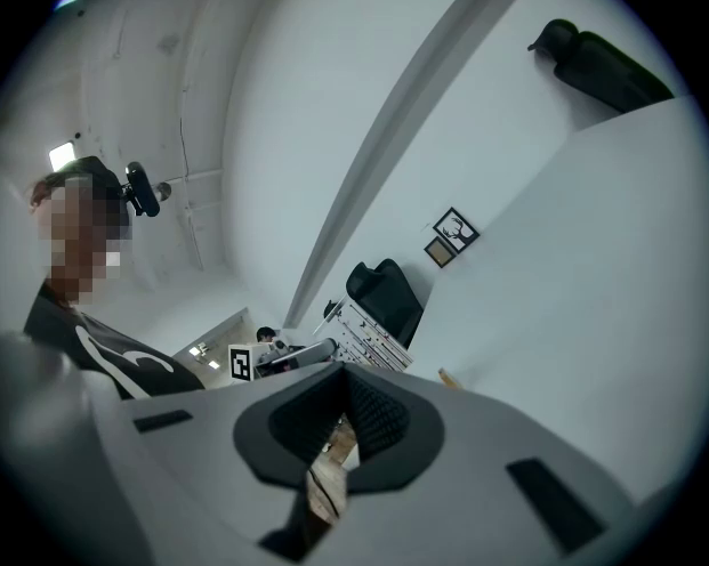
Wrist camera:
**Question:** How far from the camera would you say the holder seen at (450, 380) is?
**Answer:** ~21.7 cm

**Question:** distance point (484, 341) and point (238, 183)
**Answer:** ~209.3 cm

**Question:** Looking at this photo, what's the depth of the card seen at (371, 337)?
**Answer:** ~24.2 cm

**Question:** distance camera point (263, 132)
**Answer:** ~94.2 cm

